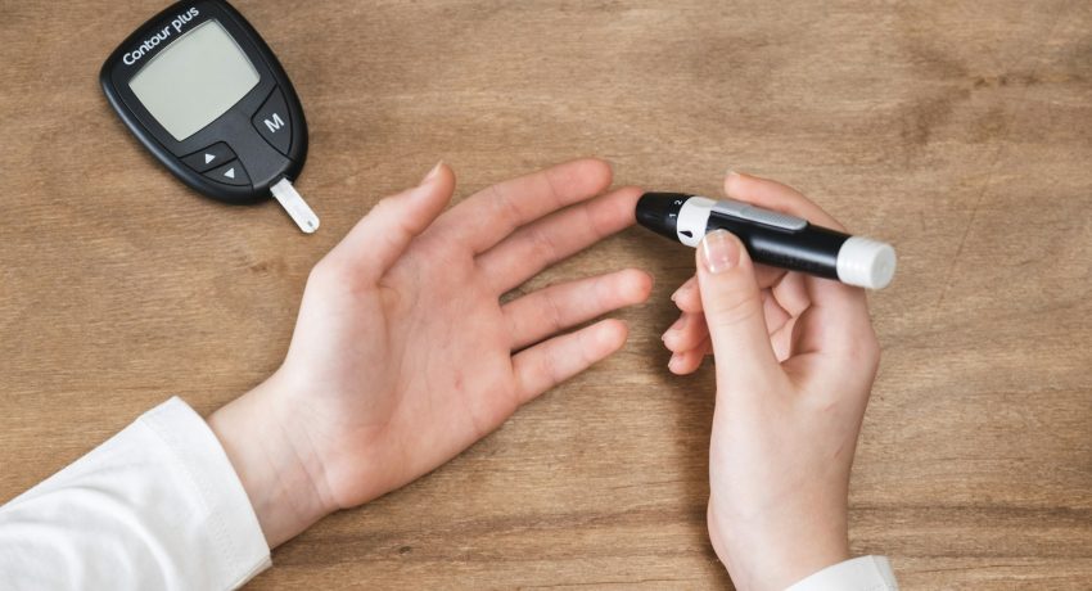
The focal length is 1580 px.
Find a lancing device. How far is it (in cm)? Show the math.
Position in the image: (771, 237)
Opposite edges: (637, 203), (894, 270)
Span in the image = √((894 − 637)² + (270 − 203)²) = 266 px
Actual span ≈ 9.6 cm
Depth = focal length × actual span ÷ span in the image = 1580 × 9.6 ÷ 266 = 57.0 cm
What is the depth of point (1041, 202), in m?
0.665
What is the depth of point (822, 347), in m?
0.585
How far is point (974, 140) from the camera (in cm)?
67.0
